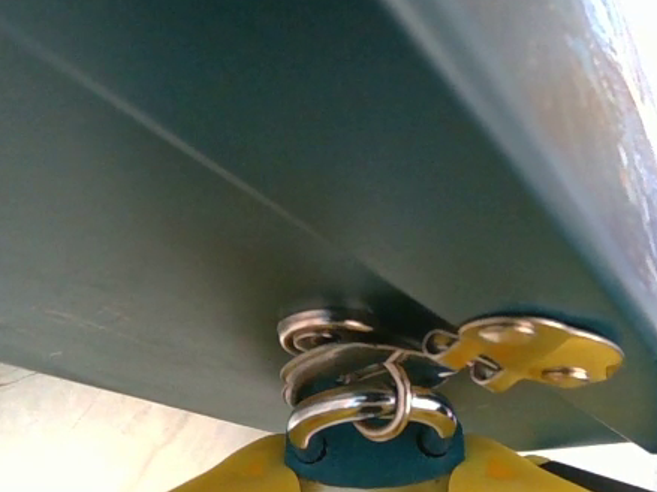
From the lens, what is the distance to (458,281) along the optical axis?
0.062 metres

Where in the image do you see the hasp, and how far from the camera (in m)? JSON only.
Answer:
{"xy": [530, 349], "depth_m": 0.069}

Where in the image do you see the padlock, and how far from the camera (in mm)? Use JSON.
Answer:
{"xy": [349, 459], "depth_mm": 80}

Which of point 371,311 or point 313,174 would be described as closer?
point 313,174

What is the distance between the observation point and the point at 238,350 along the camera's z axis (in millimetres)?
92

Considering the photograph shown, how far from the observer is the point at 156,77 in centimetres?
4.2

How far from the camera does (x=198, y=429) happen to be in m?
0.147

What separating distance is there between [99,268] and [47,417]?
0.214 ft

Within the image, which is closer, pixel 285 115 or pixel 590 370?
pixel 285 115

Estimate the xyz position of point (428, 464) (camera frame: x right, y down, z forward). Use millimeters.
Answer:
(14, 29, 78)

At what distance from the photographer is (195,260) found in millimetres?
67

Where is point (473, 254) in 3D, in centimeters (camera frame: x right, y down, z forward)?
(1.4, 0.1, 5.7)

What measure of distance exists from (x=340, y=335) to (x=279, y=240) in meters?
0.020

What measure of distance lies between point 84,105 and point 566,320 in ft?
0.179

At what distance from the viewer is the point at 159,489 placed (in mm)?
139

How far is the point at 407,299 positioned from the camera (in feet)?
0.234

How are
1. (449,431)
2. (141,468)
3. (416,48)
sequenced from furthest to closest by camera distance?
(141,468)
(449,431)
(416,48)

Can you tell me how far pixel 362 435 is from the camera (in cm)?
8.0

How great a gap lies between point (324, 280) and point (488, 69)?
0.034m
